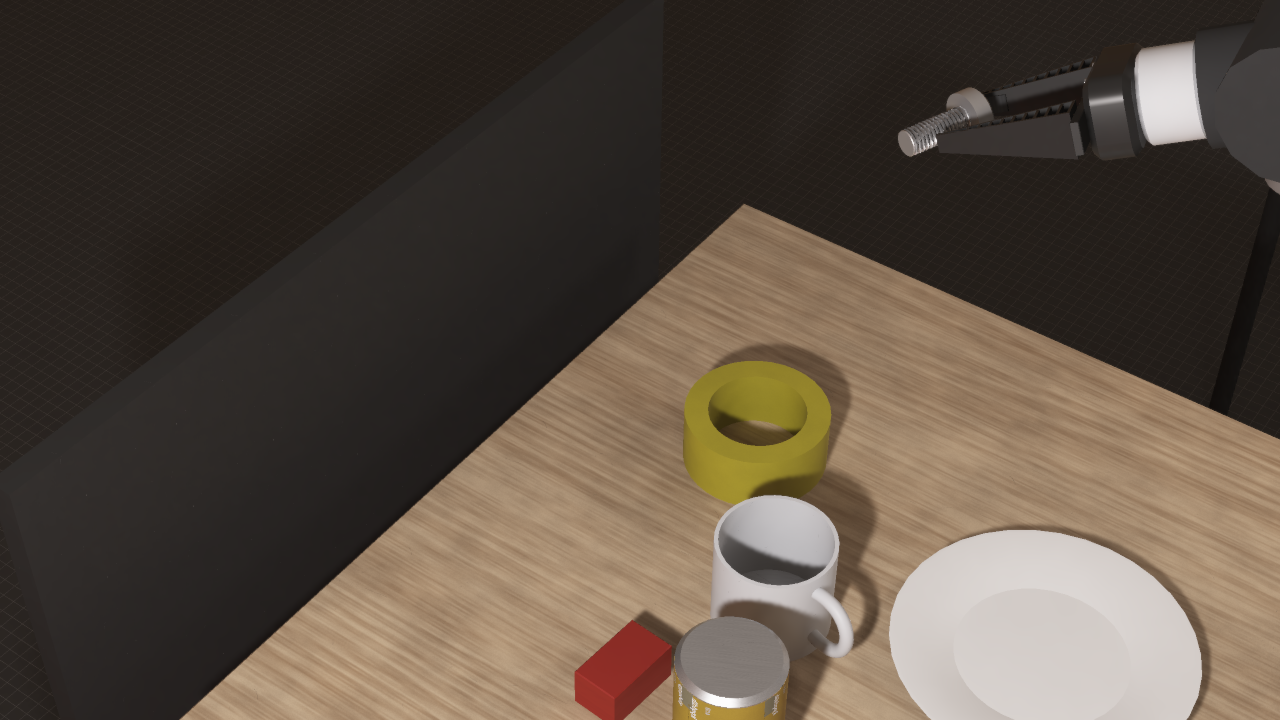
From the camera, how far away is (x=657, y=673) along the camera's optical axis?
1.402 meters

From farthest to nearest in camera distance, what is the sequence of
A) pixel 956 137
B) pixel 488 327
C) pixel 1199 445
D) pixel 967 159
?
1. pixel 967 159
2. pixel 488 327
3. pixel 1199 445
4. pixel 956 137

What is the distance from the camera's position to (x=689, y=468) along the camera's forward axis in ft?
5.120

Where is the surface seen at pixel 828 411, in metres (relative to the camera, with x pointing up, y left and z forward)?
(-0.039, -0.144, 1.549)

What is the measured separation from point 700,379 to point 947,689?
320mm

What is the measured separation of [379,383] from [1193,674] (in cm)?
66.0

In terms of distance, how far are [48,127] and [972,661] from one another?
244.6cm

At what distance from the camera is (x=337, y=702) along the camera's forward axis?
140.2 centimetres

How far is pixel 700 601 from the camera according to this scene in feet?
4.828

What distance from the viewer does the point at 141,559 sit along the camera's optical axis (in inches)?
57.04

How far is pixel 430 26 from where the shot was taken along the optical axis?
12.076 feet

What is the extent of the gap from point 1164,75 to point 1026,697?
434 mm

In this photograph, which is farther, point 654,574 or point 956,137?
point 654,574

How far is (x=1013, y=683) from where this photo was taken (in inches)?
55.66

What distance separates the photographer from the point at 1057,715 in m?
1.394

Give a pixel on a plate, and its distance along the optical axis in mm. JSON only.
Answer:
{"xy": [1042, 634], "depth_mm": 1446}

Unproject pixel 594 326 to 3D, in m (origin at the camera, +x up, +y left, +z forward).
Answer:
(0.031, 0.042, 1.890)

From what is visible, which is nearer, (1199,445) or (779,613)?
(779,613)
